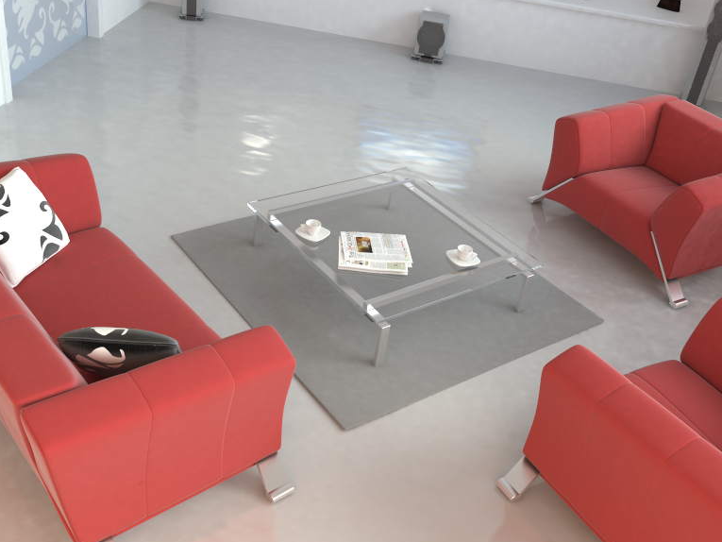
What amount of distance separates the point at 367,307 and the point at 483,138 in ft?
9.43

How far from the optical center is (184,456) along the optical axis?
2882 mm

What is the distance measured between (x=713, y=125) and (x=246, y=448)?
359cm

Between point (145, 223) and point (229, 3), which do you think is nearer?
point (145, 223)

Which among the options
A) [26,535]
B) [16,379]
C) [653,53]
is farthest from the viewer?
[653,53]

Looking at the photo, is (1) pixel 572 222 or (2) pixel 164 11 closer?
(1) pixel 572 222

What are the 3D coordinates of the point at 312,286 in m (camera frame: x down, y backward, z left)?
(0.08, -4.39, 0.25)

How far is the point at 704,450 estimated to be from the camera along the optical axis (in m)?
2.70

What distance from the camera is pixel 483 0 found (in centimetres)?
750

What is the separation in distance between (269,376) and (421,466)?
0.91 meters

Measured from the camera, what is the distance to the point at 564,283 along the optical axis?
4.75 metres

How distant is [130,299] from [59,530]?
943 millimetres

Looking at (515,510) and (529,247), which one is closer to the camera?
(515,510)

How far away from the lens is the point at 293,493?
3.26 meters

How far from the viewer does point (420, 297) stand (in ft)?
12.9

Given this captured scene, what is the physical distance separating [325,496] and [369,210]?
1785 millimetres

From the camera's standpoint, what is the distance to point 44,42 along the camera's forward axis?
6.33m

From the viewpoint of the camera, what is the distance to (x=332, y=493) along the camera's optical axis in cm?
328

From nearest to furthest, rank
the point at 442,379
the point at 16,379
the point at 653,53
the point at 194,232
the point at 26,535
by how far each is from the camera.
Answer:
the point at 16,379 → the point at 26,535 → the point at 442,379 → the point at 194,232 → the point at 653,53

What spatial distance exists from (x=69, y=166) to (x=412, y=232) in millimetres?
1743

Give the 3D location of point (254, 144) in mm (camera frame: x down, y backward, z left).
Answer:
(-864, -5713, 731)

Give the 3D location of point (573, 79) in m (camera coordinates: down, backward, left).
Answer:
(-1.76, -7.66, -1.95)

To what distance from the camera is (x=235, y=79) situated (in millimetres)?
6637
